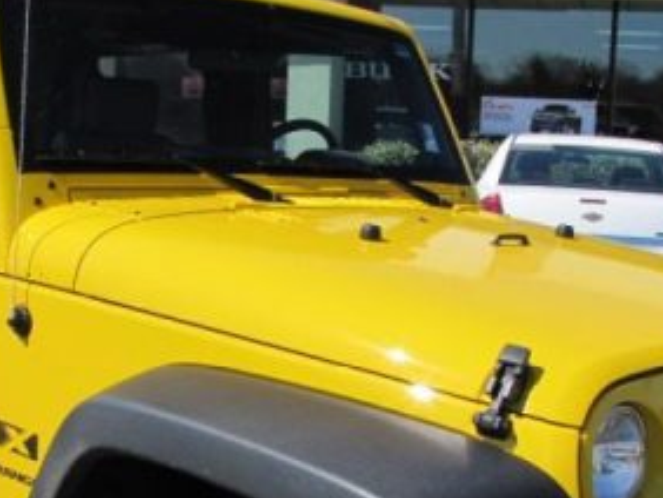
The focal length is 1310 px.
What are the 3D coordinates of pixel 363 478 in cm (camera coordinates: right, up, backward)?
(5, -35, -195)

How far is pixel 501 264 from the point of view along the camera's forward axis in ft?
9.25

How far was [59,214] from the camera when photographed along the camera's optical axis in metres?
2.89

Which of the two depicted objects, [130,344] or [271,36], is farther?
[271,36]

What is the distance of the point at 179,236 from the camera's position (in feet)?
9.08

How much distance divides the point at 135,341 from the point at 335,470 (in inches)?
28.3

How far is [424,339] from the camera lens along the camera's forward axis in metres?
2.22

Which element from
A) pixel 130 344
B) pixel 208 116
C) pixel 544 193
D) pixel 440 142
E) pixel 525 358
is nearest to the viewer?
pixel 525 358

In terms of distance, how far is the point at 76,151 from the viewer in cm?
310

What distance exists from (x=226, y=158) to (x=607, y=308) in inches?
51.7

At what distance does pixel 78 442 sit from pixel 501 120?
59.5ft

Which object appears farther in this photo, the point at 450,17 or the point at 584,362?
the point at 450,17

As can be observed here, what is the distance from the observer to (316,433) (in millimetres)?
2083

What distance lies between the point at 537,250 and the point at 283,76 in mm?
962

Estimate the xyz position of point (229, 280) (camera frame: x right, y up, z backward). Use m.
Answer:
(-0.20, -0.06, -2.51)

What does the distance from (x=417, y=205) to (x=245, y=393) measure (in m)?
1.55

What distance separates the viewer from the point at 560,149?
37.3 feet

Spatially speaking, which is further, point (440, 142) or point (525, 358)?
point (440, 142)

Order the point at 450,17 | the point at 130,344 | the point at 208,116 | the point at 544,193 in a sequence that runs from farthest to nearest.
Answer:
the point at 450,17 > the point at 544,193 > the point at 208,116 > the point at 130,344

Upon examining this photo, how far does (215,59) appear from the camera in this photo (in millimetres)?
3507

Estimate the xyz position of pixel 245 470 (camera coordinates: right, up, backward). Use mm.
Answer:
(-137, -354, -2064)

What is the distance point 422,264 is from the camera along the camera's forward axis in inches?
106

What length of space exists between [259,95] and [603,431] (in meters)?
1.80
